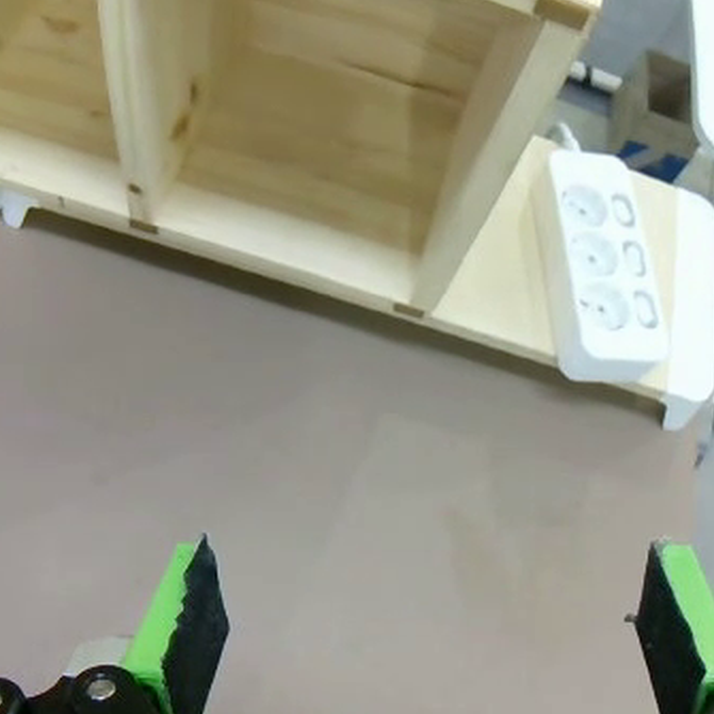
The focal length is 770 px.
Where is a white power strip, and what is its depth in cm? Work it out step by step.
Location: (595, 248)
Opposite edges: (543, 274), (648, 256)
Size in pixels = sqrt((648 - 543)**2 + (274 - 256)**2) = 107 px
Physical size ~ 8.0 cm
Distance from the camera = focal length * physical size / size in pixels = 770 * 8.0 / 107 = 57.6 cm
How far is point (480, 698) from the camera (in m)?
0.485
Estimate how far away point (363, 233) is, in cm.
52.8
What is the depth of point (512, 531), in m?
0.537
